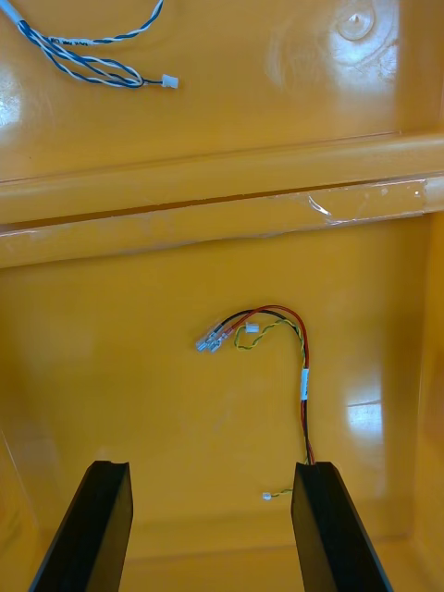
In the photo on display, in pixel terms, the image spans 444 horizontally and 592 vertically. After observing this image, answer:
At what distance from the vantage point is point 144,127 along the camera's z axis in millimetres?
200

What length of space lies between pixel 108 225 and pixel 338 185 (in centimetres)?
9.7

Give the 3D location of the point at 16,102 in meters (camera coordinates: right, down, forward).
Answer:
(-0.107, -0.105, 0.195)

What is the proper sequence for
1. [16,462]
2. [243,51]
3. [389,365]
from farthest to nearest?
[16,462] → [389,365] → [243,51]

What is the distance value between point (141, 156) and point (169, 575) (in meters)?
0.320

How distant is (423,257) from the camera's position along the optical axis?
225 millimetres

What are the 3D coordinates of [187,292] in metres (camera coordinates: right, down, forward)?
(-0.017, -0.002, 0.230)

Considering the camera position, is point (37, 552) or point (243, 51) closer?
point (243, 51)

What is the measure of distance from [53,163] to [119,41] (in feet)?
0.240

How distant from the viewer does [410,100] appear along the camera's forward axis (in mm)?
198

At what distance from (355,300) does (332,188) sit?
0.105m

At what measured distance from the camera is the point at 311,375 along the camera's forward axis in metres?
0.250

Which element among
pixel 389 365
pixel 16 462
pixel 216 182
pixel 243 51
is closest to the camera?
pixel 216 182

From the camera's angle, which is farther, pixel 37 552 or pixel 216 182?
pixel 37 552

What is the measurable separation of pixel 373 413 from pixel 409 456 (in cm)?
5.1

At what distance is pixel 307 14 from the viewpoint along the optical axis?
18.3cm

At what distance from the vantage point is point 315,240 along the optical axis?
0.724ft

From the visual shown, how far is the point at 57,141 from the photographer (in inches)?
7.94

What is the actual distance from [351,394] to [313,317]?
0.219 feet

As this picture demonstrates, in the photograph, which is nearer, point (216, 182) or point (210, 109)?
point (216, 182)

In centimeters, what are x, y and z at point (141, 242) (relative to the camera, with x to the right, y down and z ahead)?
(-3.1, -2.2, 15.5)

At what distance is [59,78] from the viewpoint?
19.1cm

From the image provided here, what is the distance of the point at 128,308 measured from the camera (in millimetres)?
232
